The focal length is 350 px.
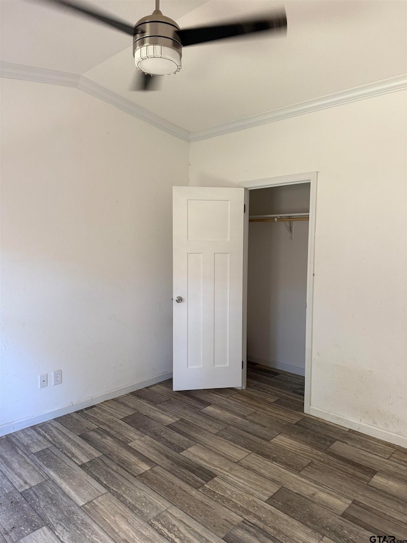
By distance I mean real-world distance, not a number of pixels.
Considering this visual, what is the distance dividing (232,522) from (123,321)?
2023 millimetres

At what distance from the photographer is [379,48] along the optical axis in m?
2.23

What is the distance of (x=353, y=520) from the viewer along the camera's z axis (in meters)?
1.91

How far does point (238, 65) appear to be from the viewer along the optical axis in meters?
2.50

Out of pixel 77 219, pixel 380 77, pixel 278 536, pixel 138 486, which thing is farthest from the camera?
pixel 77 219

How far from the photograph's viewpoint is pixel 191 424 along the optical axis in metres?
2.92

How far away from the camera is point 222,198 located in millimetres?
3480

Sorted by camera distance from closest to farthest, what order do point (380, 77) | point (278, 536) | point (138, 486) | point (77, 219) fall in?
point (278, 536), point (138, 486), point (380, 77), point (77, 219)

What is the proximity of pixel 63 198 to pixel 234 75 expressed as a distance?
1676mm

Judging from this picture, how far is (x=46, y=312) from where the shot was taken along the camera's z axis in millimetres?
2898

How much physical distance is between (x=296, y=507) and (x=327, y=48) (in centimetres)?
277

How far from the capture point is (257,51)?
7.54 feet

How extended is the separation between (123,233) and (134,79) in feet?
5.47

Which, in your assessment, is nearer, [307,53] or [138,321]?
[307,53]

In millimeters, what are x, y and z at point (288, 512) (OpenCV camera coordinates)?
(473, 1338, 1965)

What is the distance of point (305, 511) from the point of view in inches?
77.6

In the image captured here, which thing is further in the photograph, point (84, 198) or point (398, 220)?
point (84, 198)

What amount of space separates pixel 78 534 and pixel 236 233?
2605 millimetres

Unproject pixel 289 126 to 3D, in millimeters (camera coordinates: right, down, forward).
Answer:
(774, -1312, 3193)

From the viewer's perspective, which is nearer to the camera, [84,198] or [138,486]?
[138,486]

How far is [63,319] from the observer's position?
9.86ft

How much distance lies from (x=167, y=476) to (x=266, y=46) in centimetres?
280

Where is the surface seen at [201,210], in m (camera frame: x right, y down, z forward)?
(-0.02, -0.60, 3.47)
